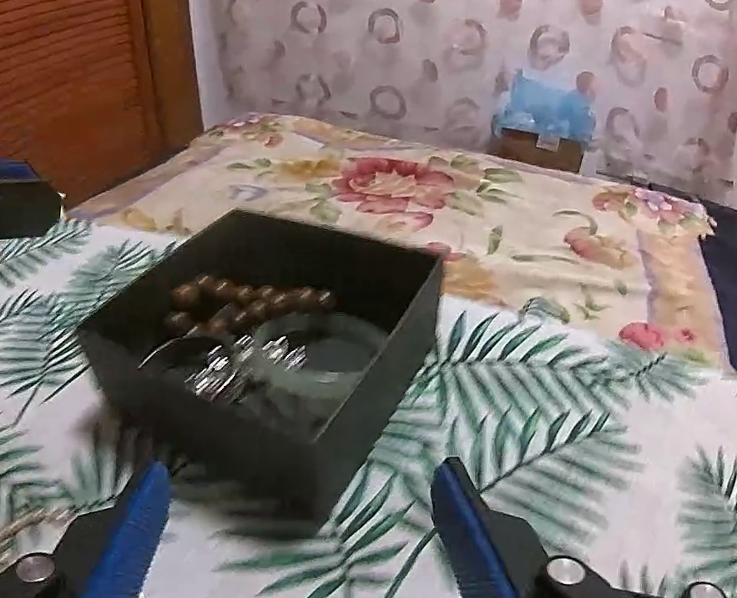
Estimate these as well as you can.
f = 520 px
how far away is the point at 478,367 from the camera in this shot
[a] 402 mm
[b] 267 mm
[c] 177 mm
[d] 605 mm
b
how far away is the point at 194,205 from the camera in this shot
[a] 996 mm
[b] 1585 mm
a
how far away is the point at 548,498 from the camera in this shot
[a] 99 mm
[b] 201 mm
b
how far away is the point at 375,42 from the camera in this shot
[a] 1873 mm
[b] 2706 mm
a
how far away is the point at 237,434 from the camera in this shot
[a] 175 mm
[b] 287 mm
a
